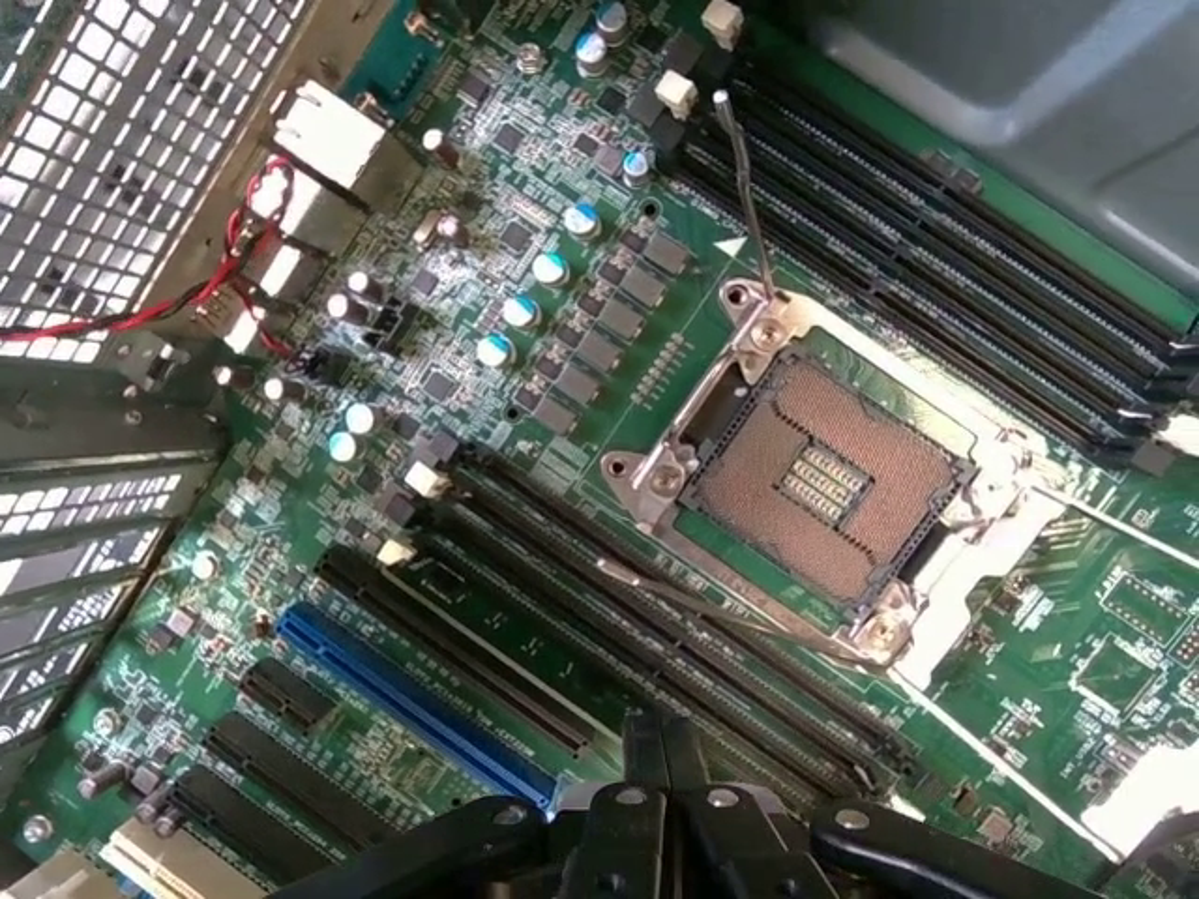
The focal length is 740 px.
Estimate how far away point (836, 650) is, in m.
0.197
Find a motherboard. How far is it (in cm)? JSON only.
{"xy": [559, 476], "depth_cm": 20.6}
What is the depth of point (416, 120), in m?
0.204
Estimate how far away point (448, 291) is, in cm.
20.6
